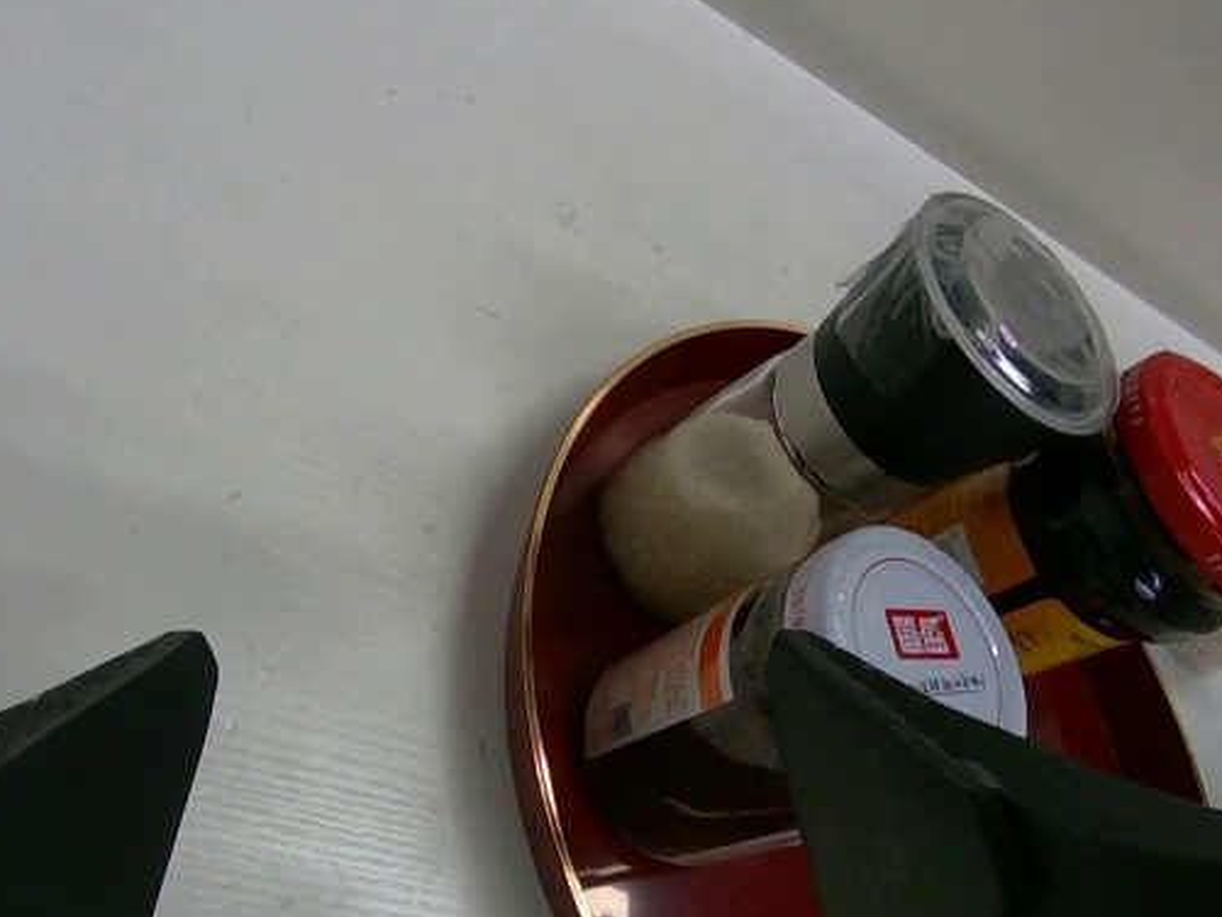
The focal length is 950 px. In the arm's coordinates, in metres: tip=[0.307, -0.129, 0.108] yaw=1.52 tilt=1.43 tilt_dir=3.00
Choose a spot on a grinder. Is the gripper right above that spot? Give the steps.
Grinder: at (950, 340)
Going straight down, the gripper lands at: (289, 798)
Gap right in the picture: about 0.084 m
Gap up in the picture: about 0.072 m
Picture right, in the arm's axes = (cos(yaw), sin(yaw)) = (cos(1.52), sin(1.52)) = (0.051, 0.999)
Picture up, in the arm's axes = (-sin(yaw), cos(yaw)) = (-0.999, 0.051)
Move = gap right * picture right + gap up * picture up = 0.084 * (0.051, 0.999) + 0.072 * (-0.999, 0.051) = (-0.068, 0.088) m
Goal = tip + move = (0.307, -0.129) + (-0.068, 0.088) = (0.239, -0.041) m
Distance to move = sqrt((-0.068)^2 + 0.088^2) = 0.111 m
Lined up (within 0.02 m)? 0.111 >= 0.02, so no
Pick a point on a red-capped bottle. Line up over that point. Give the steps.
Red-capped bottle: at (1213, 474)
Going straight down, the gripper lands at: (289, 798)
Gap right in the picture: about 0.157 m
Gap up in the picture: about 0.058 m
Picture right, in the arm's axes = (cos(yaw), sin(yaw)) = (cos(1.52), sin(1.52)) = (0.051, 0.999)
Picture up, in the arm's axes = (-sin(yaw), cos(yaw)) = (-0.999, 0.051)
Move = gap right * picture right + gap up * picture up = 0.157 * (0.051, 0.999) + 0.058 * (-0.999, 0.051) = (-0.050, 0.160) m
Goal = tip + move = (0.307, -0.129) + (-0.050, 0.160) = (0.257, 0.031) m
Distance to move = sqrt((-0.050)^2 + 0.160^2) = 0.168 m
Lined up before moving (within 0.02 m)? 0.168 >= 0.02, so no
